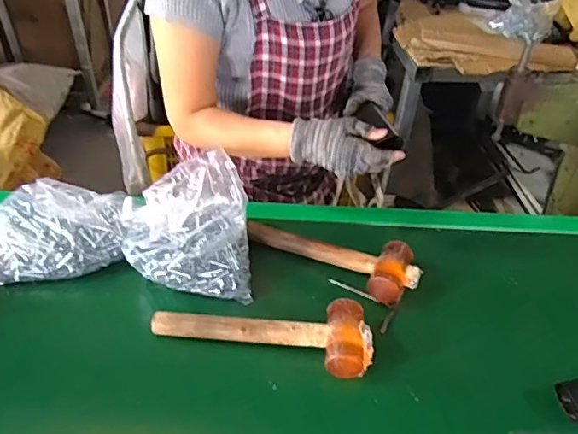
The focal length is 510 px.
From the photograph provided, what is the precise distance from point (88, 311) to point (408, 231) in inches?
20.46

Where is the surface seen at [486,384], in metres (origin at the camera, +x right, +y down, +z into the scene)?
(0.249, 0.212, 0.647)

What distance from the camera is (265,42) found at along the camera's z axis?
0.776 metres

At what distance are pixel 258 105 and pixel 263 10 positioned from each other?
0.510ft

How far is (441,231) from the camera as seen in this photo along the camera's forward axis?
85.5cm

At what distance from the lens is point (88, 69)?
7.766 ft

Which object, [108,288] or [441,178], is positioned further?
[441,178]

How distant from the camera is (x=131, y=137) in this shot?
4.633 ft

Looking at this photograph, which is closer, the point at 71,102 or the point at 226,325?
the point at 226,325

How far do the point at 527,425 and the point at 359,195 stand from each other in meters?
1.092

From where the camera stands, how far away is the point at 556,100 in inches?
42.62

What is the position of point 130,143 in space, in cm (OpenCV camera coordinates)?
(-44.3, -20.4, 142.7)

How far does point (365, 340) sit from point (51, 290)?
456mm

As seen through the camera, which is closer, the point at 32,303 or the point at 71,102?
the point at 32,303

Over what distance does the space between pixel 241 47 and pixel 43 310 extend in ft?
1.589

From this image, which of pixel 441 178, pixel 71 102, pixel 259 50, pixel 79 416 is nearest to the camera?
pixel 79 416

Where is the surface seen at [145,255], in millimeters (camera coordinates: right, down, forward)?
(-196, 52, 700)

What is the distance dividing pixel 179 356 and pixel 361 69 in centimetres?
58.2

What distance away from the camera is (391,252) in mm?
753

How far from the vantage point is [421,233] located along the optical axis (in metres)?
0.859

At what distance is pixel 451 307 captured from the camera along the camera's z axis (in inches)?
28.66

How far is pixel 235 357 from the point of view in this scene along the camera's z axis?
0.651 metres

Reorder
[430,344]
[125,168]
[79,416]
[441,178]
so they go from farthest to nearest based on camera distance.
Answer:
[441,178] > [125,168] > [430,344] > [79,416]
